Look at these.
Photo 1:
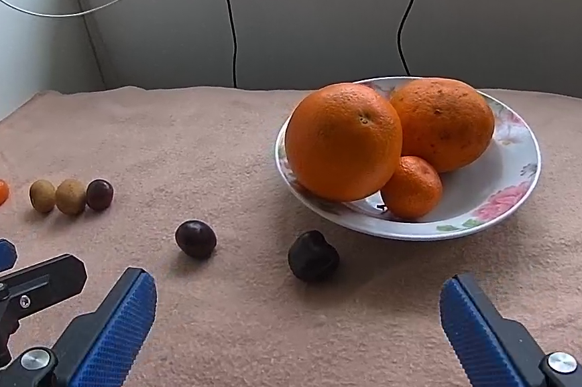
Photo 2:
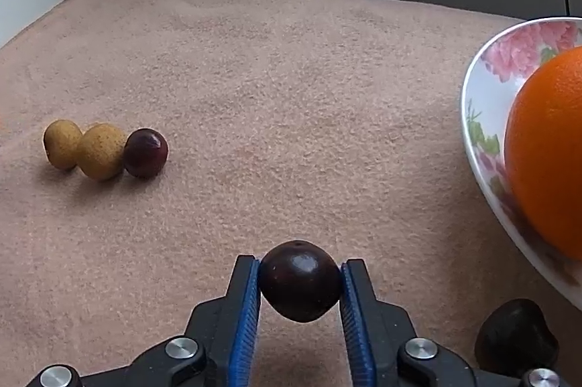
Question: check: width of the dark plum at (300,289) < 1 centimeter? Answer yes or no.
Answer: no

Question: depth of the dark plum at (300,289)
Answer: about 10.9 centimeters

